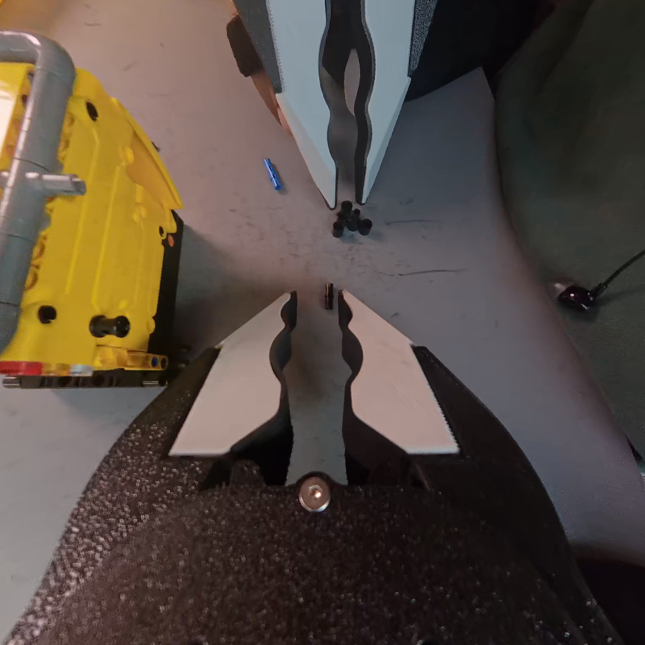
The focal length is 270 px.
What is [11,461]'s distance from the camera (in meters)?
0.144

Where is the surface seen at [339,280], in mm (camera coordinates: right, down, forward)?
(11, -27, 172)

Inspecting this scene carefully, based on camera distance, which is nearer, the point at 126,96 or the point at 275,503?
the point at 275,503

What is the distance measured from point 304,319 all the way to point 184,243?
0.305 ft

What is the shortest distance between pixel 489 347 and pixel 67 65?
0.701 ft

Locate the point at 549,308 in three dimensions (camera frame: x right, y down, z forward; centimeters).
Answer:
(14.4, -0.9, 17.1)

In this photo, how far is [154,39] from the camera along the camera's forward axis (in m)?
0.211

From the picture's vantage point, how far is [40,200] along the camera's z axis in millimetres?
69

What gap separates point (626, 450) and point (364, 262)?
184 mm

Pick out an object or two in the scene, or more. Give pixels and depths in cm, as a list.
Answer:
- single small black pin [328, 296]: 16.6 cm
- yellow brick-built model [97, 251]: 8.7 cm
- blue pin [272, 173]: 18.2 cm

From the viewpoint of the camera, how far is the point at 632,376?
12.5cm

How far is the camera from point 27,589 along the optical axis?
0.131m

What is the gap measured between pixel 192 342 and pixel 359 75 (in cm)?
18.0

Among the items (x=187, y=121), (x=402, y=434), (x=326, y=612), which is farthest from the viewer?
(x=187, y=121)

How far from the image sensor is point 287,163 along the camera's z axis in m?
0.190

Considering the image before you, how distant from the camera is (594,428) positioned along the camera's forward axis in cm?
15.5

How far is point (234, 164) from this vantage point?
18.9 cm

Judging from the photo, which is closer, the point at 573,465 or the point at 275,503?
the point at 275,503
